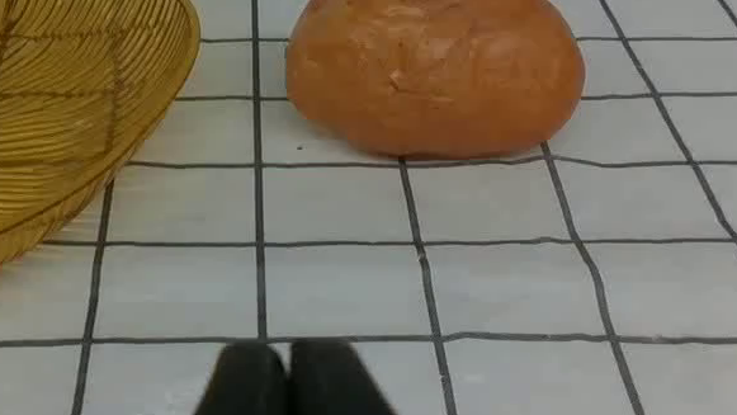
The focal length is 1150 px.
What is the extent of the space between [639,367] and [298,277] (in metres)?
0.096

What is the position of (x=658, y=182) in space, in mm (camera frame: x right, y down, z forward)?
(93, -9, 383)

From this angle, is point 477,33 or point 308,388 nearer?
point 308,388

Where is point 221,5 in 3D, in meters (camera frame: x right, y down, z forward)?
(-0.059, -0.081, 0.457)

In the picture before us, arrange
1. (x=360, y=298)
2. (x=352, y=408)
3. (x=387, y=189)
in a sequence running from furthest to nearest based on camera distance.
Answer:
(x=387, y=189)
(x=360, y=298)
(x=352, y=408)

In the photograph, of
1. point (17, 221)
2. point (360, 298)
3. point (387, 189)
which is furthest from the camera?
point (387, 189)

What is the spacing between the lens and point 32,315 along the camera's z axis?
316 millimetres

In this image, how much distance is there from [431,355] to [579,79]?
0.108 metres

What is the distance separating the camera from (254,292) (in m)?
0.329

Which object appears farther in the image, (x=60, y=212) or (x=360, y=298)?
(x=360, y=298)

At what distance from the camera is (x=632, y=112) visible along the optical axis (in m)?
0.413

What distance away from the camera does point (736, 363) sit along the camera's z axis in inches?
12.69

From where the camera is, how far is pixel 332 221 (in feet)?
1.170

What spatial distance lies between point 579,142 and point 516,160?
0.025 metres

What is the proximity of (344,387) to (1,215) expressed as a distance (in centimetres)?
26.5

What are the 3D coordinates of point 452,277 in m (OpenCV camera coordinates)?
(0.024, 0.020, 0.340)

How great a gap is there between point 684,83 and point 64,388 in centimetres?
25.3

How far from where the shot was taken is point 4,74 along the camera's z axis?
406 mm

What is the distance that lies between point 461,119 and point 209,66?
11.1cm

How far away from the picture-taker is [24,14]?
17.06 inches

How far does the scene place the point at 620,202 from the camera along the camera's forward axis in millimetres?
373

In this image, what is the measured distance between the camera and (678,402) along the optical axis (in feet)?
1.017
